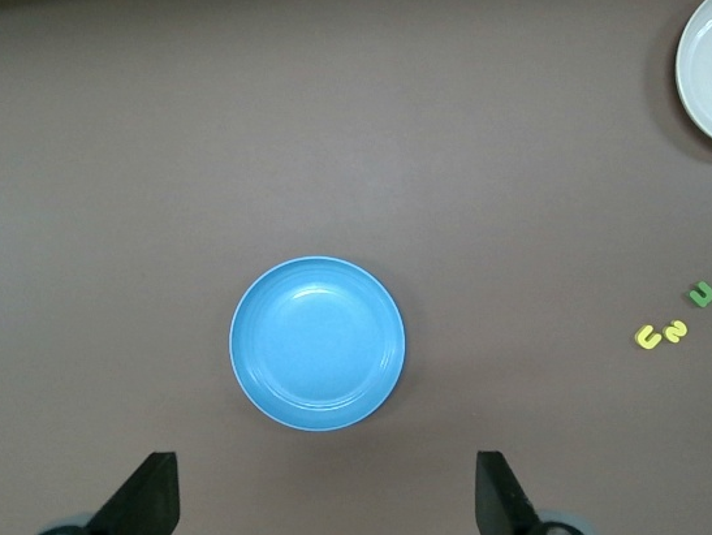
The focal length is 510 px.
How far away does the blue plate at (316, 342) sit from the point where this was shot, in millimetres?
It's about 584 millimetres away.
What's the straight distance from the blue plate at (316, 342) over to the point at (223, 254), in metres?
I'd say 0.151 metres.
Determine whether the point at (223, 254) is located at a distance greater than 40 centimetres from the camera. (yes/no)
yes
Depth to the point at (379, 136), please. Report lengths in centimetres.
58.5 centimetres, roughly.
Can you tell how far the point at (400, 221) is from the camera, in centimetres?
Estimated at 58.6 centimetres.
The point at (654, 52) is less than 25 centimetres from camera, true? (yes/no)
no
